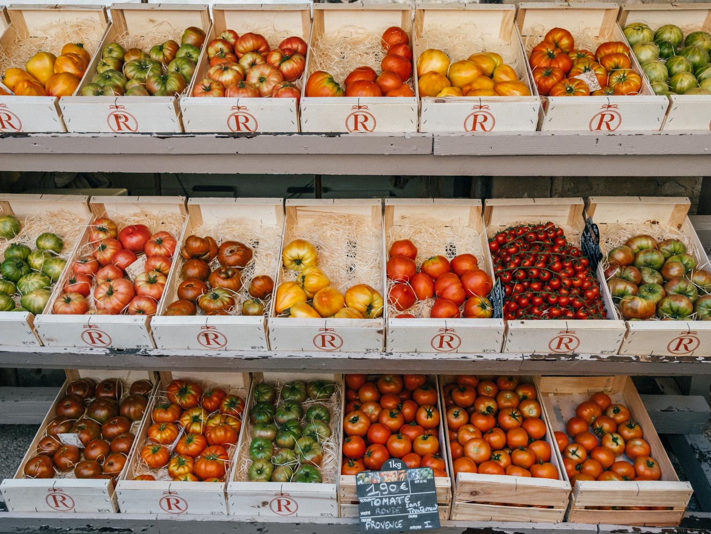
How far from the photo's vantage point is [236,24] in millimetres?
2870

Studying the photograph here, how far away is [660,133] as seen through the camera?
229 centimetres

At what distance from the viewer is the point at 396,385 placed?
309cm

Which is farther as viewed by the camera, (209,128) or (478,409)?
(478,409)

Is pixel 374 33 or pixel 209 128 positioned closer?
pixel 209 128

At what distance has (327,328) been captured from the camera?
243 cm

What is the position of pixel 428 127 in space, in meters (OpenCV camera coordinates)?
(0.29, -0.55, 2.31)

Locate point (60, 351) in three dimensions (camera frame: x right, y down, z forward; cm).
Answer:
(-130, 37, 256)

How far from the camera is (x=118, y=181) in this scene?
367cm

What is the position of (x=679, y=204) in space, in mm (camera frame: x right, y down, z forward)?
(1594, -306, 2929)

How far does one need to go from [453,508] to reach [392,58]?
6.64ft

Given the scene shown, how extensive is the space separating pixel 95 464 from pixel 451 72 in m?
2.46

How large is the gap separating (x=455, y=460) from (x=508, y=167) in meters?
1.35

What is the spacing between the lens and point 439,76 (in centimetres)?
248

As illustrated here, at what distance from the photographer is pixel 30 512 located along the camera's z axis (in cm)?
272

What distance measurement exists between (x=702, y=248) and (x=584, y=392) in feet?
3.17

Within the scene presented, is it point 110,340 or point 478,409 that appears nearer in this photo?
point 110,340

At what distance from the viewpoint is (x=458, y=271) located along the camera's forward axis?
2774 millimetres

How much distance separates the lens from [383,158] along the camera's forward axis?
2.35m

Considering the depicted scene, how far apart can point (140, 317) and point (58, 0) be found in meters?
1.90

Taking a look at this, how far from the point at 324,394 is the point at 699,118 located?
2.10 metres
